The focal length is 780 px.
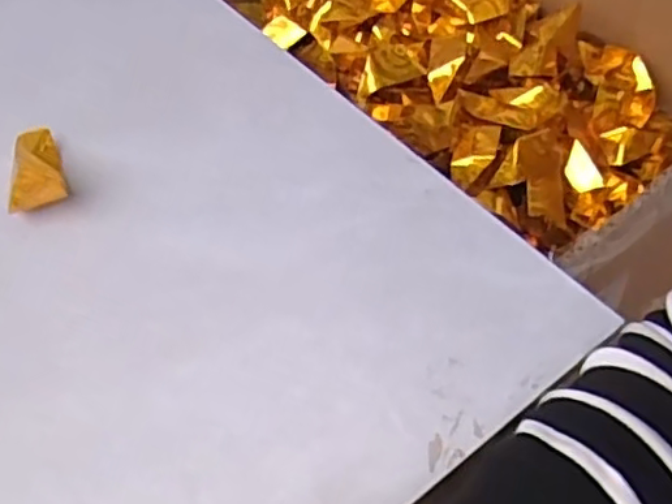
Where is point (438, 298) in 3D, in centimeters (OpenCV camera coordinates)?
(4.9, 2.2, 38.5)

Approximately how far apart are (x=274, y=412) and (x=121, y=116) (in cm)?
21.8

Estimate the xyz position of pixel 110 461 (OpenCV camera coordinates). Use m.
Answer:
(-0.098, 0.091, 0.340)

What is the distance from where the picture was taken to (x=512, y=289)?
1.266 feet

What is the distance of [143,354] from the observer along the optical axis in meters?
0.37

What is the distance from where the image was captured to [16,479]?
0.34m

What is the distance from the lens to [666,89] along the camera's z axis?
2.131ft

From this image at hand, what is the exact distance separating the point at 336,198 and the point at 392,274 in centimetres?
5.8

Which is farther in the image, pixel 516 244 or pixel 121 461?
pixel 516 244

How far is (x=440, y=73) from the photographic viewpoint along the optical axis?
0.61m

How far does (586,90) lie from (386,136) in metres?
0.29

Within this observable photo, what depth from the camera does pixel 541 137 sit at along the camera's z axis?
56.9 cm

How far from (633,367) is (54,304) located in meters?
0.27

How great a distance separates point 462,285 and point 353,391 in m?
0.08

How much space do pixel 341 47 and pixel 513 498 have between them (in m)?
0.42

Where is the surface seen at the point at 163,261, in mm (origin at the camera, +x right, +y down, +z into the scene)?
(-91, 4, 407)

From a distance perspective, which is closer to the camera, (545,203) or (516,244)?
(516,244)

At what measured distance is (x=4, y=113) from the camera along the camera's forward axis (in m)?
0.47

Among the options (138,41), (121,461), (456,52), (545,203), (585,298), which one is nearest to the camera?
(121,461)

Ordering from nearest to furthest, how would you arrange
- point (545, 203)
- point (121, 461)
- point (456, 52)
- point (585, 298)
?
point (121, 461), point (585, 298), point (545, 203), point (456, 52)

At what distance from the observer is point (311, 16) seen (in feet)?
2.21

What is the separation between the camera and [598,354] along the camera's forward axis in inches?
13.48

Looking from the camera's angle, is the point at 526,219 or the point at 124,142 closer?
the point at 124,142
